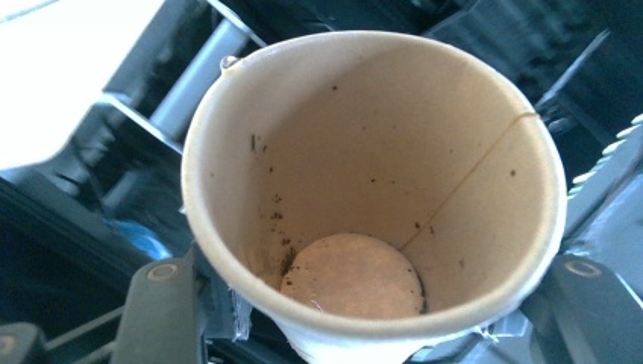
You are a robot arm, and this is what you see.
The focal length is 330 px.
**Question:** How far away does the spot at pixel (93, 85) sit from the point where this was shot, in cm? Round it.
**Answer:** 37 cm or so.

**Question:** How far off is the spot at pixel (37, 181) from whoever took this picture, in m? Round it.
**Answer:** Depth: 1.24 m.

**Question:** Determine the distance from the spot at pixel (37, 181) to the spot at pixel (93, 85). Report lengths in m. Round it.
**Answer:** ~1.20 m

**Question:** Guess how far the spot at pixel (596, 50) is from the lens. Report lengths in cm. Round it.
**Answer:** Maybe 141 cm.

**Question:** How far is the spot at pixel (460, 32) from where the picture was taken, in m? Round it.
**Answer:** It's roughly 1.46 m from the lens.

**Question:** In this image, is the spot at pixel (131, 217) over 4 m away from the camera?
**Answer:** No.

